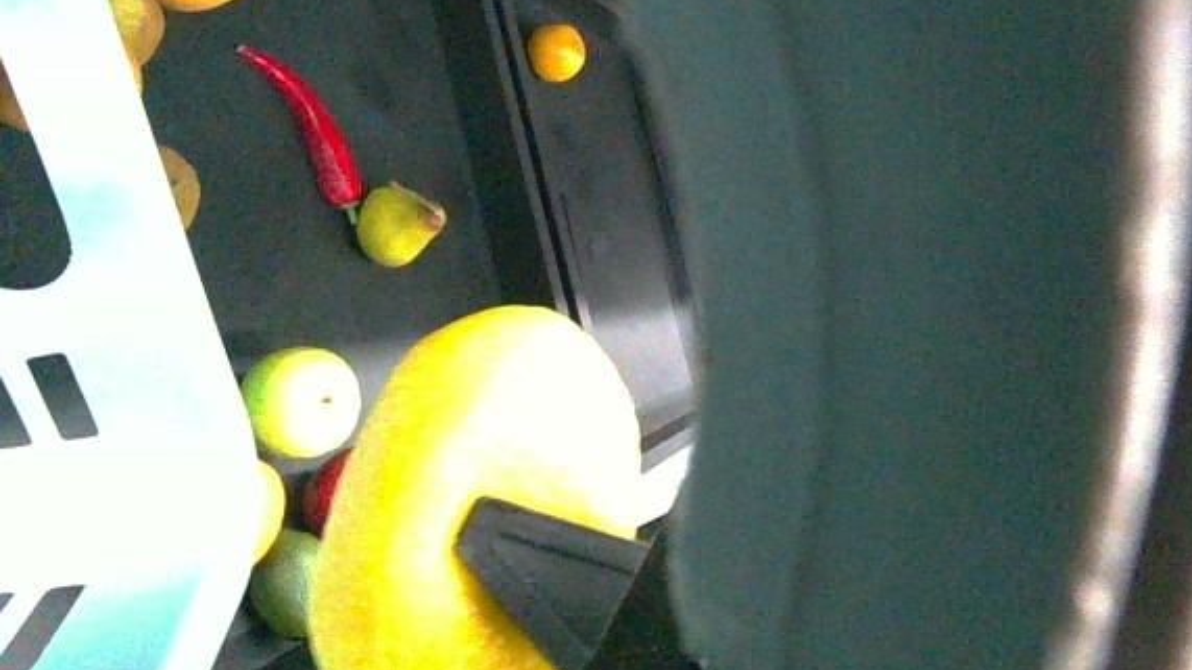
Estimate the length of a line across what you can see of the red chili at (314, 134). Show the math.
Actual size ≈ 13.9 cm
Endpoints: (267, 55), (356, 203)
Size in the image = sqrt((356 - 267)^2 + (203 - 55)^2) = 173 px
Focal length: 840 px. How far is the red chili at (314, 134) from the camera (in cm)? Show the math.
Distance = focal length * actual size / size in the image = 840 * 13.9 / 173 = 67.5 cm
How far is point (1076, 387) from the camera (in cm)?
5.4
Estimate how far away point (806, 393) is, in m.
0.064
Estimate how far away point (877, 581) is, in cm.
6.2
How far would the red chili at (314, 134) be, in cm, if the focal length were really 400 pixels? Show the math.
Distance = focal length * actual size / size in the image = 400 * 13.9 / 173 = 32.1 cm
